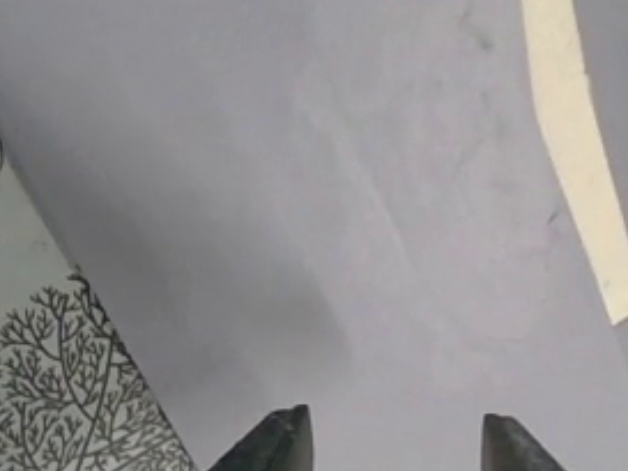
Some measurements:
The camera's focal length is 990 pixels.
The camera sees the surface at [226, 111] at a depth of 15.4 cm.
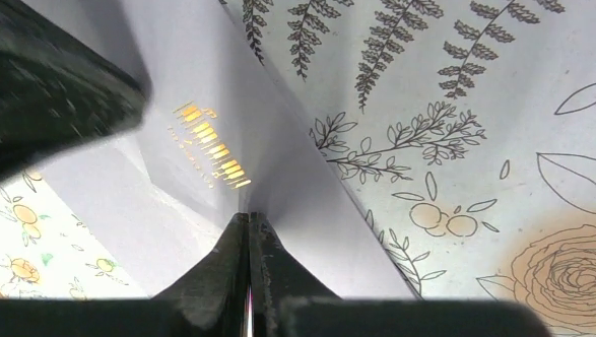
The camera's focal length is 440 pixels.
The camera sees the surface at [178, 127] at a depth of 13.9 cm.
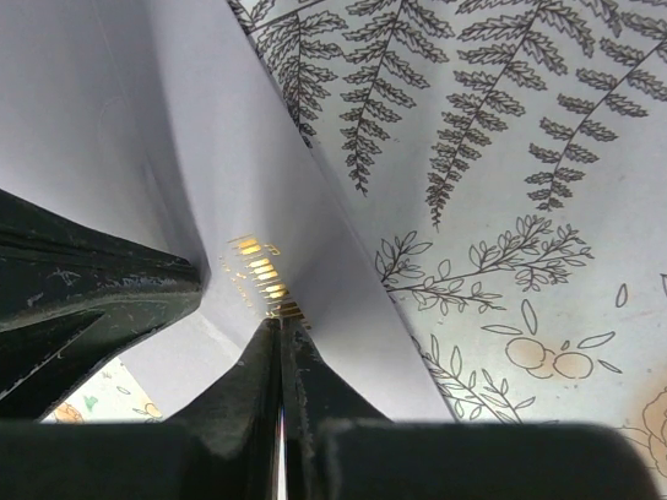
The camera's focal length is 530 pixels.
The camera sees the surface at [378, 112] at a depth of 11.4 cm.
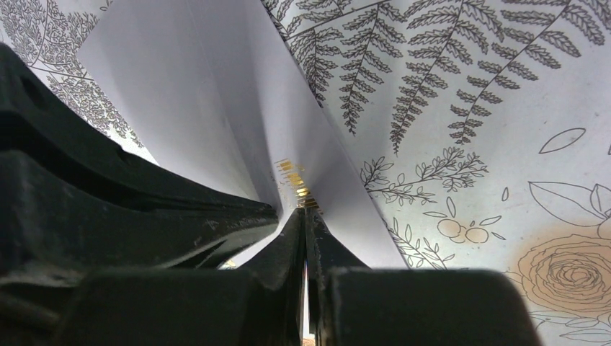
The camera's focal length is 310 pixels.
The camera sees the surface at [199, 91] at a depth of 14.2 cm.
